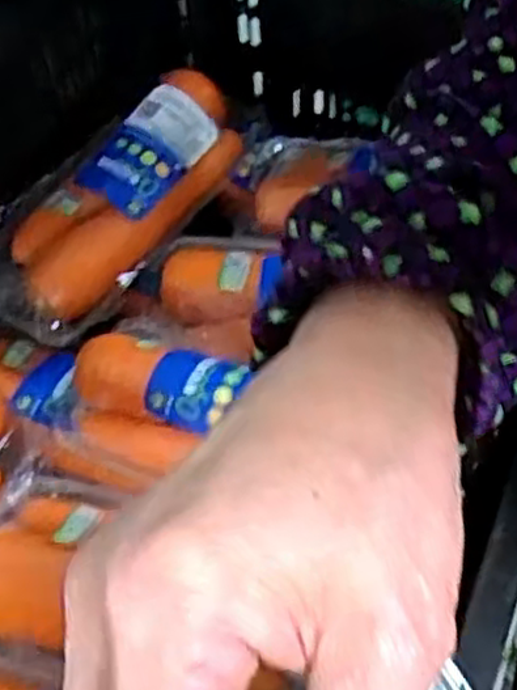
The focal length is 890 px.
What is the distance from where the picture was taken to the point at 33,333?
582 mm

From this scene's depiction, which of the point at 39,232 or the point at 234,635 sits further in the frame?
the point at 39,232

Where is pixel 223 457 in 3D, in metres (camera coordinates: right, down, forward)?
(-0.007, 0.022, 0.178)

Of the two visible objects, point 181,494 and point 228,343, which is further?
point 228,343

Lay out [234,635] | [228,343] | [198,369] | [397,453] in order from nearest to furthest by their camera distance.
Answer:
[234,635], [397,453], [198,369], [228,343]

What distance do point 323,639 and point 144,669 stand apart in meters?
0.034

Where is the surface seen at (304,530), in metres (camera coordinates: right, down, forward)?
(0.009, 0.034, 0.165)

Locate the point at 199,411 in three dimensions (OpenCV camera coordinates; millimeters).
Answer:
(-30, 35, 483)

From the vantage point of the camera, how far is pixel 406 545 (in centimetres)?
17.2

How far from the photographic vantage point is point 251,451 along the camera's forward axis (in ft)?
0.578

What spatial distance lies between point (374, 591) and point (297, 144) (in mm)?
515

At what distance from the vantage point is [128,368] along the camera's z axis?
504 millimetres

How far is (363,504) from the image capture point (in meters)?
0.171

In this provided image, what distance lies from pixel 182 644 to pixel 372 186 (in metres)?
0.126

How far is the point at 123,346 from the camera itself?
51.3 cm

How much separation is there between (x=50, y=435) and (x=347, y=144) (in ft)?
0.937

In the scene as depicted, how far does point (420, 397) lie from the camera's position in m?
0.189

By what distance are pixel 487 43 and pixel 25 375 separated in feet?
1.236

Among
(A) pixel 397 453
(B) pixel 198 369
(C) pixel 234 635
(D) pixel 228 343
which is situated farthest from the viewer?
(D) pixel 228 343

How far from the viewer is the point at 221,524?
161 mm

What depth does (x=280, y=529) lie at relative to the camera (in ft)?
0.536

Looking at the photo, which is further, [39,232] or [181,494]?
[39,232]

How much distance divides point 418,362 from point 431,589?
1.95 inches
